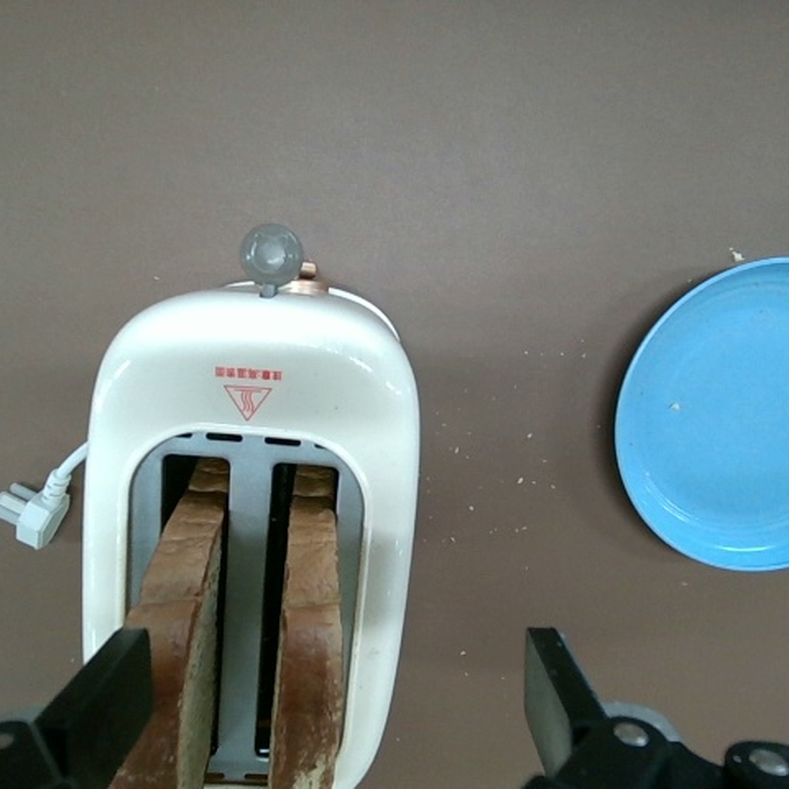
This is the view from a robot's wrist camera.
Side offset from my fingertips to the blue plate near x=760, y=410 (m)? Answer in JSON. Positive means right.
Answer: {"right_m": 0.254}
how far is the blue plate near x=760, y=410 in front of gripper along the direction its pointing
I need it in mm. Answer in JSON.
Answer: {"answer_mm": 246}
